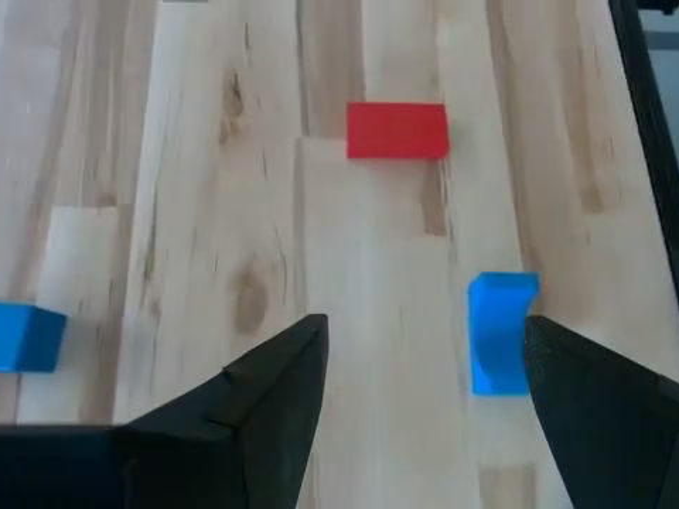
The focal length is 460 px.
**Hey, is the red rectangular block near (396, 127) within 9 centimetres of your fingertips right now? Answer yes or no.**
no

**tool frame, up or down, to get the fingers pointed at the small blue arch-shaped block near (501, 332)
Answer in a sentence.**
For pointing at the small blue arch-shaped block near (501, 332), the required vertical shift in the tool frame is down.

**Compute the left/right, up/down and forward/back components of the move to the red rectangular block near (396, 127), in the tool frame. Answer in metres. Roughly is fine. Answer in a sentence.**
Measured from the fingertips in gripper coordinates, the red rectangular block near (396, 127) lies 0.01 metres left, 0.04 metres up and 0.18 metres forward.

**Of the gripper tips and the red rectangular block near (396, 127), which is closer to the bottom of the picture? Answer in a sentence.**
The gripper tips are nearer the bottom of the picture than the red rectangular block near (396, 127).

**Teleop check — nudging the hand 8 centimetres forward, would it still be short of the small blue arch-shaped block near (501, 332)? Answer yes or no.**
yes

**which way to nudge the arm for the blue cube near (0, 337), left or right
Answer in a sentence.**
With the gripper as reference, the blue cube near (0, 337) sits to the left.

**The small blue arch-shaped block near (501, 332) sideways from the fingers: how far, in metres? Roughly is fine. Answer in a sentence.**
With respect to the gripper tips, the lateral displacement of the small blue arch-shaped block near (501, 332) is 0.05 metres right.

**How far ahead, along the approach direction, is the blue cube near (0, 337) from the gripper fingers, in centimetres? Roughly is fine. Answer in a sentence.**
Ignoring sideways offset, the blue cube near (0, 337) is ahead of the fingertips along the tool axis by 8 centimetres.

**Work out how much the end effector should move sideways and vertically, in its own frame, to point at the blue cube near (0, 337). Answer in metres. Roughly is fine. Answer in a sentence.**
To line the gripper up with the blue cube near (0, 337) in its own frame, it should move 0.18 metres left and 0.05 metres down.

